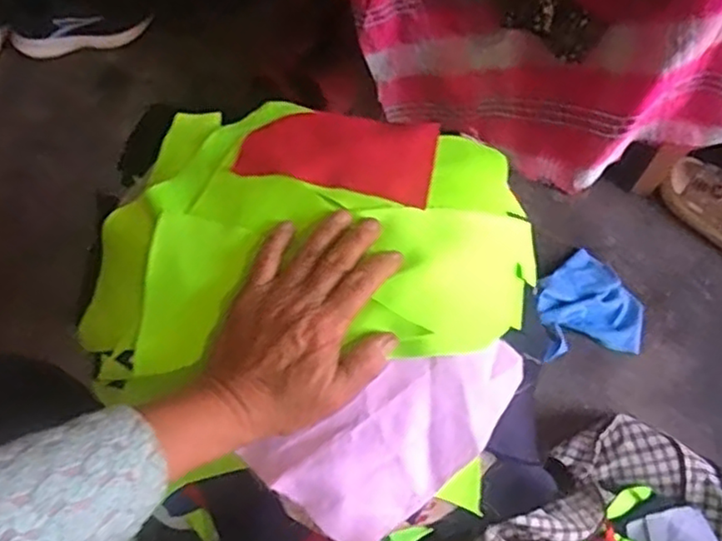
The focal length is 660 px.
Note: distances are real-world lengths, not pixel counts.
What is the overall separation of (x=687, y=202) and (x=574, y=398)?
362 mm

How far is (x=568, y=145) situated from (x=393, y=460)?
544 millimetres

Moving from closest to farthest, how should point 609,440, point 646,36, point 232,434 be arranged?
point 232,434, point 646,36, point 609,440

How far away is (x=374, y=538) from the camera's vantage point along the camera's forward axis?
430 millimetres

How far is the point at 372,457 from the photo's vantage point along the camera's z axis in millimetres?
415

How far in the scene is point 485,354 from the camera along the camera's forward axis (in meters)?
0.435

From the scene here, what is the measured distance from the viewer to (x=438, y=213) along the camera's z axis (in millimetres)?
475

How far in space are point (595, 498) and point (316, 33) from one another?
0.798 metres

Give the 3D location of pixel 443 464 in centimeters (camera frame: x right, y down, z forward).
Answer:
(5.3, 12.5, 42.7)

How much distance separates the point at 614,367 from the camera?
93.3 centimetres

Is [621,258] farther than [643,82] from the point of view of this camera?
Yes

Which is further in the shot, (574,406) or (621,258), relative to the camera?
(621,258)

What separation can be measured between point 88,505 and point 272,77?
2.919 ft

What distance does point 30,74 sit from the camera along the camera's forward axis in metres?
1.037

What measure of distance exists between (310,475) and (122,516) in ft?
0.384

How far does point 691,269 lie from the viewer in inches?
39.37

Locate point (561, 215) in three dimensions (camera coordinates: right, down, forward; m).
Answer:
(0.306, -0.083, 1.018)

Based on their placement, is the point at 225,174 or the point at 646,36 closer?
the point at 225,174

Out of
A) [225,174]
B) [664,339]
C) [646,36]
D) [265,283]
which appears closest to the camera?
[265,283]

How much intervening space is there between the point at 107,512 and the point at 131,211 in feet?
0.729

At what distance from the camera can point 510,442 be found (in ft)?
1.466

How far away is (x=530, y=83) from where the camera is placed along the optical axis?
81.4cm

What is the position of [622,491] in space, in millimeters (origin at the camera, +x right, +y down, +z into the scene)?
(311, 263, 795)
